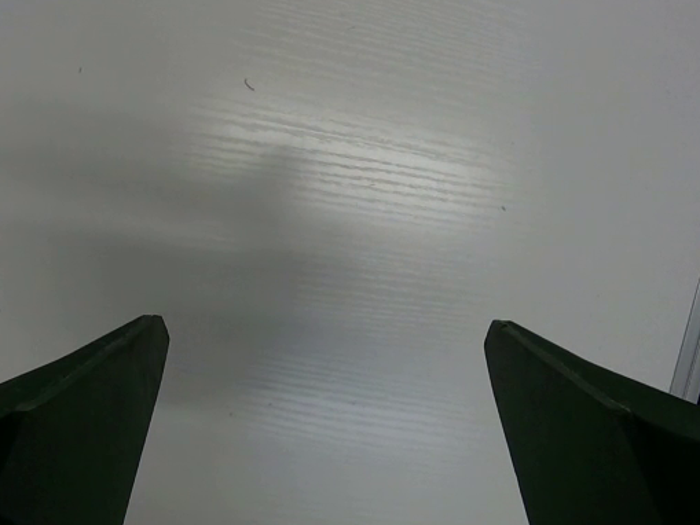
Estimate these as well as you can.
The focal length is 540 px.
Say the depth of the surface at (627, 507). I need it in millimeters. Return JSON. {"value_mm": 80}
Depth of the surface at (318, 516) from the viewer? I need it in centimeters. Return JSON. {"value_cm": 28.5}
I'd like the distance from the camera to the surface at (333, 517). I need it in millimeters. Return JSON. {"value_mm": 286}
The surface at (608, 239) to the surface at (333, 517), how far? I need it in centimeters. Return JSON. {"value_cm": 20.4}
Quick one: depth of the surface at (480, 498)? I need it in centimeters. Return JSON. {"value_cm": 29.7}
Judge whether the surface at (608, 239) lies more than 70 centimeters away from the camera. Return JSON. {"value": false}
